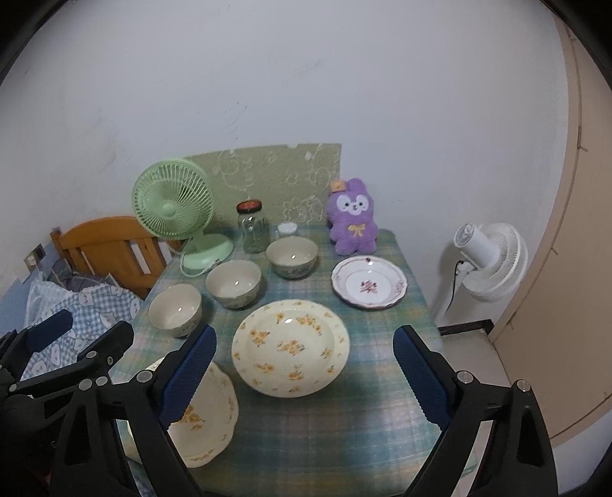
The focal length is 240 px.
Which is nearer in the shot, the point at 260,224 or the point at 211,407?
the point at 211,407

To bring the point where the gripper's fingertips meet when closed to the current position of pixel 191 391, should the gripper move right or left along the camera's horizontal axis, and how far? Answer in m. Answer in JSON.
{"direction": "left", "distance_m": 0.048}

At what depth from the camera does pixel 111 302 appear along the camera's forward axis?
766 mm

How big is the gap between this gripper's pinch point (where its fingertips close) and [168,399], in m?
0.08

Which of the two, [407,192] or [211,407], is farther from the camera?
[407,192]

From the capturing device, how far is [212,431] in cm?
27.6

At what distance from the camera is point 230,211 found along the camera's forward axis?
2.437ft

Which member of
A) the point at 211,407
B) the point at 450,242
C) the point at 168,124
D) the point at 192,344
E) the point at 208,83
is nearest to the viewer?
the point at 192,344

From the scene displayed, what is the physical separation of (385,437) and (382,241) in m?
0.55

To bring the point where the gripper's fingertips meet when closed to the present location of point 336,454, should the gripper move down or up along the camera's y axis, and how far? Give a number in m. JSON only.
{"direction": "down", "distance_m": 0.245}

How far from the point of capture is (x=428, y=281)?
914 mm

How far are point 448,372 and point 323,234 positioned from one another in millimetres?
685

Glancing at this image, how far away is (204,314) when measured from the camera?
1.609 ft

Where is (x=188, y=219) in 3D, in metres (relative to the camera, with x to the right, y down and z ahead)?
(-0.272, -0.100, 0.501)

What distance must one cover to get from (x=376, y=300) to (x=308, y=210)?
0.38 m

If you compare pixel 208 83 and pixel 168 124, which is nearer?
pixel 208 83

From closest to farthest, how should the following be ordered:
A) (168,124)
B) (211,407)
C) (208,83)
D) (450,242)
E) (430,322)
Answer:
(211,407) < (430,322) < (208,83) < (168,124) < (450,242)

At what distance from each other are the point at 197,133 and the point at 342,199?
47.9cm

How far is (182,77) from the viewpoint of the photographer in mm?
461

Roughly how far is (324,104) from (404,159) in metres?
0.29

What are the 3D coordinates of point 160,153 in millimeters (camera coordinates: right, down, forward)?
(-469, -353, 604)

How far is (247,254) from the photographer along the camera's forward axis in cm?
67.3

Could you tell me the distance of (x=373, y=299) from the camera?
0.50 m

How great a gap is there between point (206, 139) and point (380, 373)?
740 millimetres

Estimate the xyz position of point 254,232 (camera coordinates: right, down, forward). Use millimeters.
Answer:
(-135, -78, 623)

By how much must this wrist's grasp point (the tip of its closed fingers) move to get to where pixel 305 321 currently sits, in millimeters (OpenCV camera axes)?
(0, 80, 321)

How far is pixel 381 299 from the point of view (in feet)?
1.64
